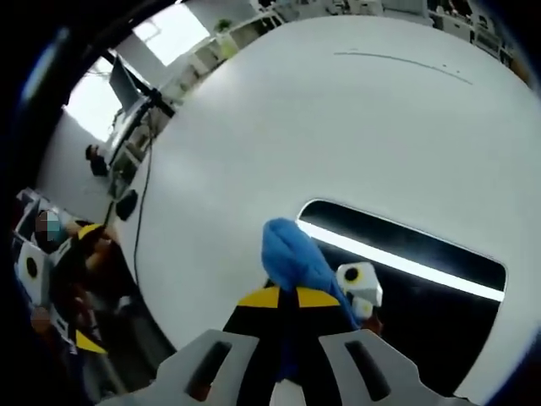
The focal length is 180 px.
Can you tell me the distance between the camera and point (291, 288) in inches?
4.14

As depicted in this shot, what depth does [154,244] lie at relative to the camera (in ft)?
0.782

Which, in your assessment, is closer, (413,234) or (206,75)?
(413,234)

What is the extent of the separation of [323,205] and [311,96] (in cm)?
17.1

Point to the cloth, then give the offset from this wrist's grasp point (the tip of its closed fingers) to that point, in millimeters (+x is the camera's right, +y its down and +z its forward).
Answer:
[292,254], offset (-3, -25, -14)

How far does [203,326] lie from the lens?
15.4 centimetres

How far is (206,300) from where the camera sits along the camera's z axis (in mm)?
164

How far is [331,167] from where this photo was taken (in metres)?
0.166

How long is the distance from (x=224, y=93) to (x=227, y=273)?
1.259 feet

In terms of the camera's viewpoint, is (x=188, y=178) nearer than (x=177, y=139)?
Yes

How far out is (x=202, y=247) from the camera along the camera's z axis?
19.2 cm

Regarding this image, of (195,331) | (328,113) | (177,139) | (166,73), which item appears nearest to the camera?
(195,331)

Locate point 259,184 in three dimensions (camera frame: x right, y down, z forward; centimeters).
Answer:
(-2.1, -2.4, 19.1)

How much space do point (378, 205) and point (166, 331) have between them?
0.304m

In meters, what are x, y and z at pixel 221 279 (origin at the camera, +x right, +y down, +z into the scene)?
(-0.061, 0.075, 0.167)

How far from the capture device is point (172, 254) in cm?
21.1

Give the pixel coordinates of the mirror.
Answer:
(439, 288)

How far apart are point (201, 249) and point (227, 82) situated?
421 millimetres

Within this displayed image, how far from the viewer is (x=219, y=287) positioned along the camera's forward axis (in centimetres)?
16.5
